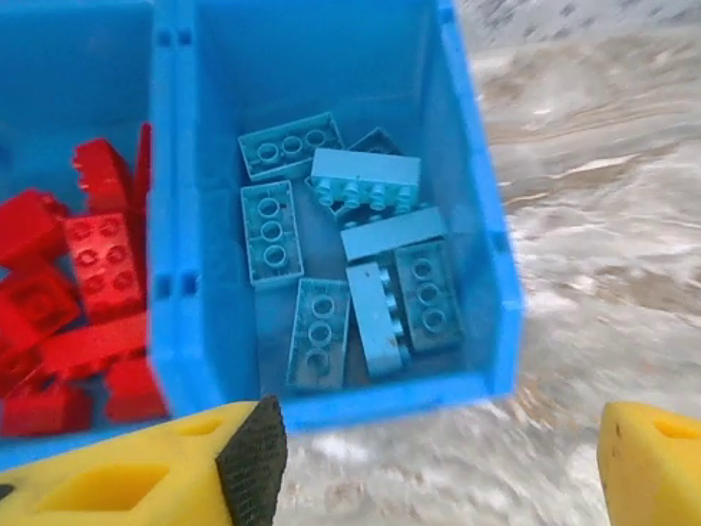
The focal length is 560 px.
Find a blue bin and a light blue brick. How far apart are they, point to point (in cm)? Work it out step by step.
Blue bin: pixel (361, 48), depth: about 35.7 cm
Light blue brick: pixel (270, 221), depth: about 35.4 cm
Offset in the image plane: about 12.4 cm
Depth offset = 35.7 - 35.4 = 0.3 cm
Straight-line distance = sqrt(offset in the image plane^2 + depth offset^2) = sqrt(12.4^2 + 0.3^2) = 12.4 cm
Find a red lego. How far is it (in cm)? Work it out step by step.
Pixel: (22, 228)
Edges: (9, 199), (40, 256)
Size in pixels = sqrt((40 - 9)^2 + (256 - 199)^2) = 65 px
True size: about 3.9 cm
Depth = focal length * true size / size in pixels = 560 * 3.9 / 65 = 33.6 cm
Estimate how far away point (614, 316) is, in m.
0.374
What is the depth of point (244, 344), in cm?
31.5
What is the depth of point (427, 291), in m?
0.346
